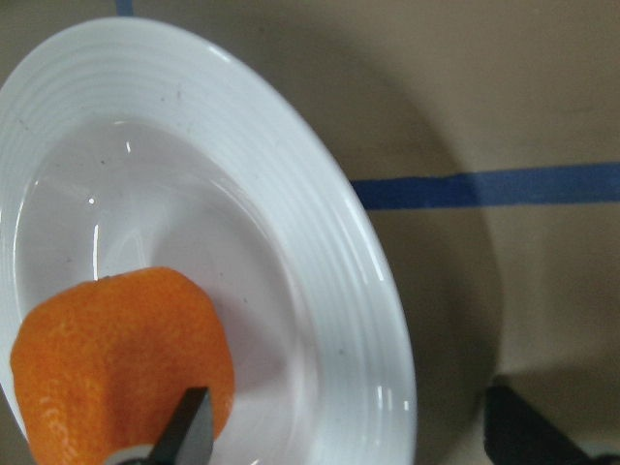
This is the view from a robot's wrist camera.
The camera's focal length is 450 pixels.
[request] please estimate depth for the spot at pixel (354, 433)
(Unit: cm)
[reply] 13.4 centimeters
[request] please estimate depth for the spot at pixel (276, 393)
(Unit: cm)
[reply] 17.2 centimeters
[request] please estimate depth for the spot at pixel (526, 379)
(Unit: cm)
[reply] 13.1 centimeters
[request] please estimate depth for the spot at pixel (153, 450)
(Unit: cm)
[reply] 11.1 centimeters
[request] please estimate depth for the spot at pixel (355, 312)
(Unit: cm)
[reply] 12.3 centimeters
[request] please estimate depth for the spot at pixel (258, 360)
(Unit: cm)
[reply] 17.9 centimeters
